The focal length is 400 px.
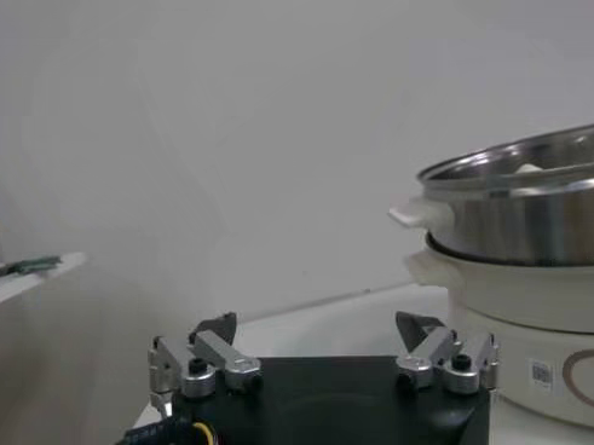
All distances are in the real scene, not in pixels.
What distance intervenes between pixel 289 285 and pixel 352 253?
13.1 centimetres

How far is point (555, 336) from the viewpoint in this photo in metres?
0.31

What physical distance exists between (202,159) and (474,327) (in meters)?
0.51

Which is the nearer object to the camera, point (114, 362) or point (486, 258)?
point (486, 258)

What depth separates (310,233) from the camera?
0.72 m

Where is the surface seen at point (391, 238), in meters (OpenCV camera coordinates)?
(0.170, 0.030, 0.716)

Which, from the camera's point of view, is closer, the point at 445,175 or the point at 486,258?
the point at 486,258

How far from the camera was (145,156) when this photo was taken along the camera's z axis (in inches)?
27.63

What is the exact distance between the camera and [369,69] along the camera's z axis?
66.0 cm

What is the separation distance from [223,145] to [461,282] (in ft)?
1.55

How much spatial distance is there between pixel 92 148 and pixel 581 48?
839mm

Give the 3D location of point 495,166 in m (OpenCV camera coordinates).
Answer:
(0.253, -0.072, 0.506)

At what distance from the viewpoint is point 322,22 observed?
25.48 inches

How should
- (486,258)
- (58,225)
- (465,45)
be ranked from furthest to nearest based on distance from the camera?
1. (58,225)
2. (465,45)
3. (486,258)

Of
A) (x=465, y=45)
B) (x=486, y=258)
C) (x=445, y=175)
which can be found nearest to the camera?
(x=486, y=258)

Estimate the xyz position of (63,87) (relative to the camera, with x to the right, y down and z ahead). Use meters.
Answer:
(-0.403, -0.232, 0.683)

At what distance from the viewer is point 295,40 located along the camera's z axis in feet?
2.15

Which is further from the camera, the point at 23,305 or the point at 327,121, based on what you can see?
the point at 23,305

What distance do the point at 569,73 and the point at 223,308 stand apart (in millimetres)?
723

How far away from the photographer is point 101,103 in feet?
2.25

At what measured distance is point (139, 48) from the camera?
0.67 m

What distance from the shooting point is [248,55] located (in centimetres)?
66.2

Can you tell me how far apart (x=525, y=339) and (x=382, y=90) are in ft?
1.53
